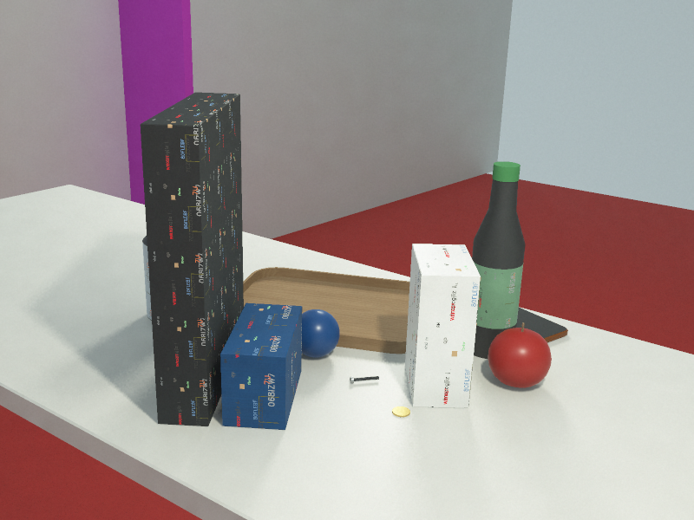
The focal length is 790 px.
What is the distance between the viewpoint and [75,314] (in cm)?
103.7

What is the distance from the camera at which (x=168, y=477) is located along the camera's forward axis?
2.334 ft

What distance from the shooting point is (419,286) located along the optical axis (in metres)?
0.800

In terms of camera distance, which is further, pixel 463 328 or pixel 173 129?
pixel 463 328

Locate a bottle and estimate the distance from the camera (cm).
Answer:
(499, 259), 90.5 cm

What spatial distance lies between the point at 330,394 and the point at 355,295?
0.279 meters

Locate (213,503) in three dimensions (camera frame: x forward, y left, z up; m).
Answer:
(0.681, 0.115, -0.210)

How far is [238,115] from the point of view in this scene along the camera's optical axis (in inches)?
34.36

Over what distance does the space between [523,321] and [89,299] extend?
0.586 meters

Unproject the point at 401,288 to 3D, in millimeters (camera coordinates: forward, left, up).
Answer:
(1142, -78, -41)

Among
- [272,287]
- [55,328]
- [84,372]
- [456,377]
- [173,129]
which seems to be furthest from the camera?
[272,287]

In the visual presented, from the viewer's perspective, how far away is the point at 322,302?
1.092m

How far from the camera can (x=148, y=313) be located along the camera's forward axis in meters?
1.017

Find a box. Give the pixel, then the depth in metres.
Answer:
(261,367), 0.764 metres

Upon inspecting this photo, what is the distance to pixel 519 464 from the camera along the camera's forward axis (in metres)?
0.743

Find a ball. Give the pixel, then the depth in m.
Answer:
(318,333), 0.908 m

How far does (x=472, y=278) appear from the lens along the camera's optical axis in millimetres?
787

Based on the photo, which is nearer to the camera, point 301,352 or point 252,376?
point 252,376

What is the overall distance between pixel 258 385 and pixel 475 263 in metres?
0.306

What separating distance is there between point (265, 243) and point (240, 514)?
71.5cm
